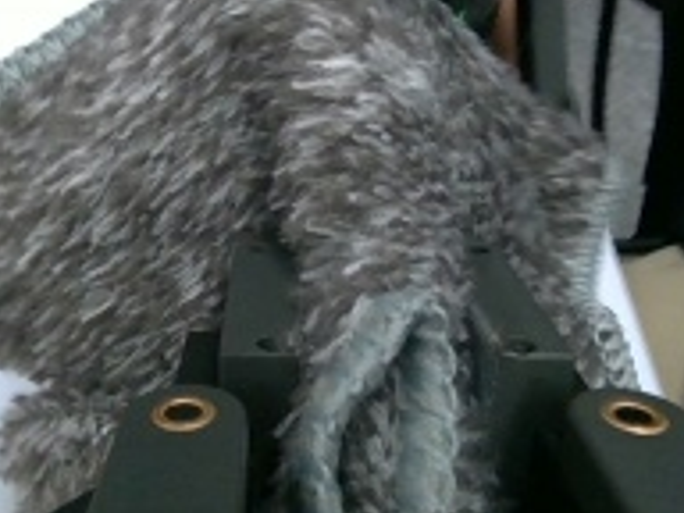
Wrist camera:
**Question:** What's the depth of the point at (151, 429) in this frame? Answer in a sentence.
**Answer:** The point at (151, 429) has a depth from the camera of 6.9 centimetres.

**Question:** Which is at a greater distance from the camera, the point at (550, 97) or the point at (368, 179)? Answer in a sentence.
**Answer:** Measured from the camera, the farther of the point at (550, 97) and the point at (368, 179) is the point at (550, 97).

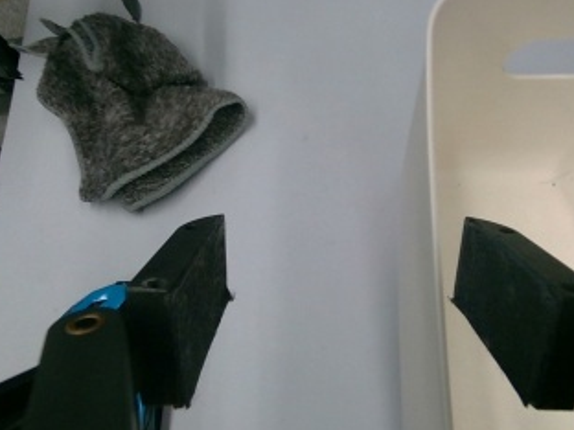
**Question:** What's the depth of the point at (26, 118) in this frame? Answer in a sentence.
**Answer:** The point at (26, 118) has a depth from the camera of 35.1 centimetres.

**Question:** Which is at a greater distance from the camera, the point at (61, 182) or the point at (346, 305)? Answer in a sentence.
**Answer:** Measured from the camera, the farther of the point at (61, 182) and the point at (346, 305) is the point at (61, 182).

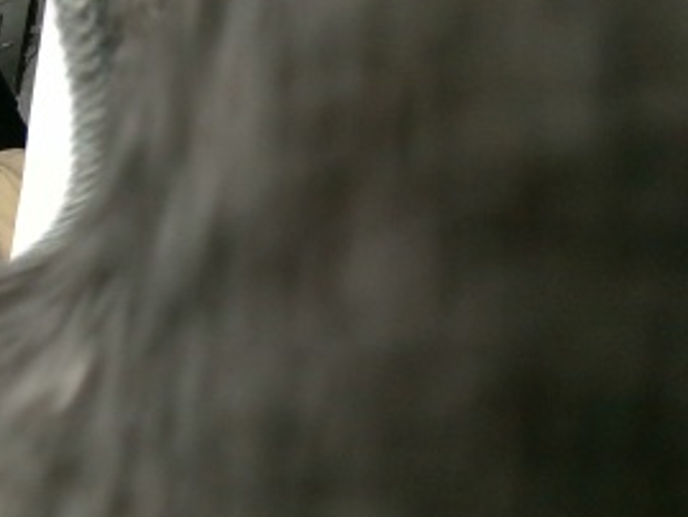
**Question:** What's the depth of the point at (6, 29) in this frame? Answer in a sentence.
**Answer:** The point at (6, 29) has a depth from the camera of 120.1 centimetres.

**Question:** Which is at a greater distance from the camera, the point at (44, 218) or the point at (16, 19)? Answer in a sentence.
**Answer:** Measured from the camera, the farther of the point at (44, 218) and the point at (16, 19) is the point at (16, 19).

